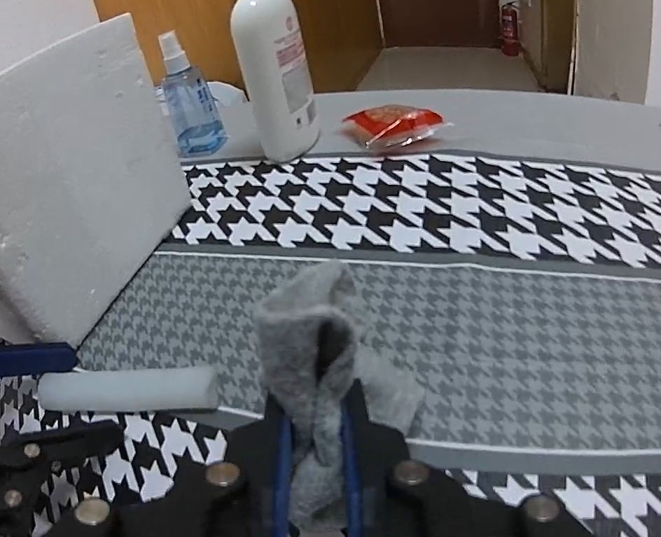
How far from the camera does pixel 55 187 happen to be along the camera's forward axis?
0.653 feet

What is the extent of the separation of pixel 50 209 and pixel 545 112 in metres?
0.419

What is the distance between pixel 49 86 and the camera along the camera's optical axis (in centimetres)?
18.1

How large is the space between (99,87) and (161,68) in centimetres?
145.1

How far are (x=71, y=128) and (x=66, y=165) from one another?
0.071ft

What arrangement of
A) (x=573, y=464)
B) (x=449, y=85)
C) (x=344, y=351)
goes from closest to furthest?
(x=344, y=351)
(x=573, y=464)
(x=449, y=85)

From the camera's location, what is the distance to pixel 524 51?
279.4cm

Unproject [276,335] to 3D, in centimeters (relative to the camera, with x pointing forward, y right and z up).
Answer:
(9.5, -1.2, -1.5)

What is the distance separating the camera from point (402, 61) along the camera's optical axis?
3.048 meters

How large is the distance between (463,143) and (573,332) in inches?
7.92

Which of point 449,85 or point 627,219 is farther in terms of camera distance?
point 449,85

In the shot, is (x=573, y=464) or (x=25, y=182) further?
(x=25, y=182)

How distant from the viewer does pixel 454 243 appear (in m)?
0.243

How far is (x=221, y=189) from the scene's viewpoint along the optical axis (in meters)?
0.341

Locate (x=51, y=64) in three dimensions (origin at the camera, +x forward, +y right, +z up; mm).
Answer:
(179, -151, 114)

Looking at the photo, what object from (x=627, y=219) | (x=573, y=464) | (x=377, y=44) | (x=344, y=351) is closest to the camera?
(x=344, y=351)

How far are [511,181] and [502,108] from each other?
0.140 m

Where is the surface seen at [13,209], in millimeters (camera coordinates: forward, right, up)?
(174, -161, 31)

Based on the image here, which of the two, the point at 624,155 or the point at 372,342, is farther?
the point at 624,155

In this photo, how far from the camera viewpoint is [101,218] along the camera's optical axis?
23.5 cm

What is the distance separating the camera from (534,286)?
0.684 feet

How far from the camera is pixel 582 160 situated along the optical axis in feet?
0.964

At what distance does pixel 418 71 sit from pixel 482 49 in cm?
84.7
